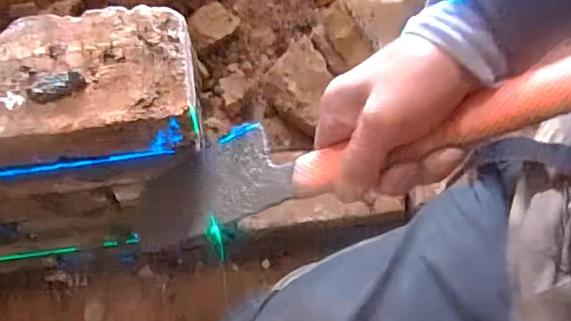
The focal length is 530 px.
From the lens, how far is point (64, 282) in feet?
2.452

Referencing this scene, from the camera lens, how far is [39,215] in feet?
1.752

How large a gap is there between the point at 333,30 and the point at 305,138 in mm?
166

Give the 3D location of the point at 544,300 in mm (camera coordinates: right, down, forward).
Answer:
(176, 97, 379)

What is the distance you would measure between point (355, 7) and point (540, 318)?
570 millimetres

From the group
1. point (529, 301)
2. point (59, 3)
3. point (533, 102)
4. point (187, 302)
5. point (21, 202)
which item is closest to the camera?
point (533, 102)

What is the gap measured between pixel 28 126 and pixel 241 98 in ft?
1.657

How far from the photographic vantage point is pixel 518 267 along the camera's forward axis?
0.406 metres

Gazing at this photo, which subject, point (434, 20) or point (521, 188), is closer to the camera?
point (434, 20)

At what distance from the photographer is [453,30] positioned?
0.312 metres

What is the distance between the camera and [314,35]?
869 millimetres

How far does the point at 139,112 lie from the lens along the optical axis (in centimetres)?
39.3

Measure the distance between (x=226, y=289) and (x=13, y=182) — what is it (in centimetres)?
37.8

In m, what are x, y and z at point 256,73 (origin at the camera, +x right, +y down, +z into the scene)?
(-0.052, -0.145, 0.912)

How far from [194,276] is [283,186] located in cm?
41.0

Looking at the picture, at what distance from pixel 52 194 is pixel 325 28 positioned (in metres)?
0.514

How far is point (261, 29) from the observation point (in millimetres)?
915

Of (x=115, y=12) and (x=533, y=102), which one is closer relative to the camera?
(x=533, y=102)

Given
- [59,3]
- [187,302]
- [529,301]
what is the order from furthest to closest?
[59,3] → [187,302] → [529,301]

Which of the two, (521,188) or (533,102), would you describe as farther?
(521,188)

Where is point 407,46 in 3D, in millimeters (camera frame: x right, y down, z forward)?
(70, -66, 324)

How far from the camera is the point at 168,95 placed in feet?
1.312

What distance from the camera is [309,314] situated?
0.489 m
